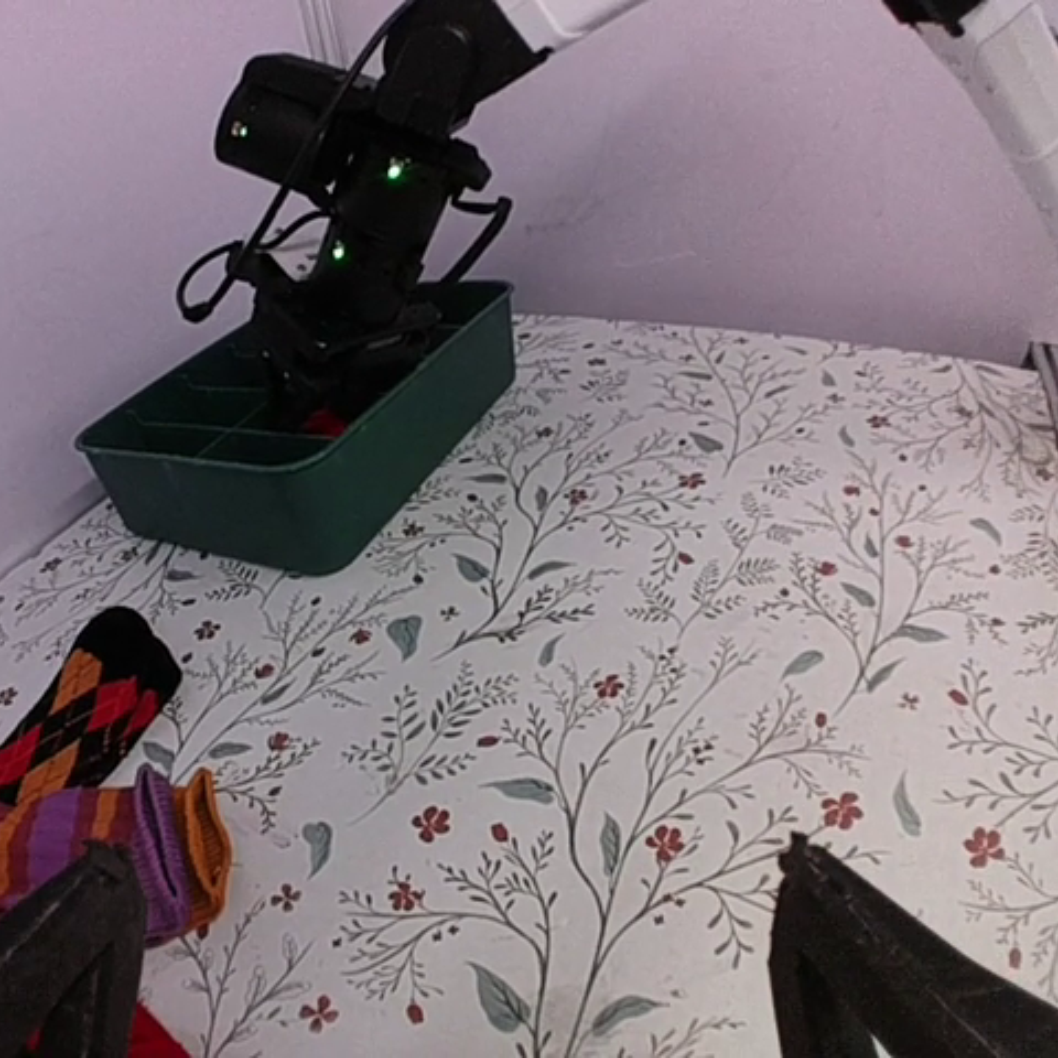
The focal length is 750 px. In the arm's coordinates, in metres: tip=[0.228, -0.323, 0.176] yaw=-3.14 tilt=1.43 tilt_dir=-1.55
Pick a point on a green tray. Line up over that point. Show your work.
Green tray: at (190, 463)
Going straight down, the gripper lands: below the image
Gap right in the image ≈ -0.168 m
Gap up in the image ≈ 0.316 m
Image right, in the arm's axes = (cos(yaw), sin(yaw)) = (cos(-3.14), sin(-3.14)) = (-1.000, -0.002)
Image up, in the arm's axes = (-sin(yaw), cos(yaw)) = (0.002, -1.000)
Move = gap right * image right + gap up * image up = -0.168 * (-1.000, -0.002) + 0.316 * (0.002, -1.000) = (0.169, -0.316) m
New position = tip + move = (0.228, -0.323) + (0.169, -0.316) = (0.397, -0.639) m
Distance to move = sqrt(0.169^2 + (-0.316)^2) = 0.358 m
Lined up already (within 0.02 m)? 0.358 >= 0.02, so no
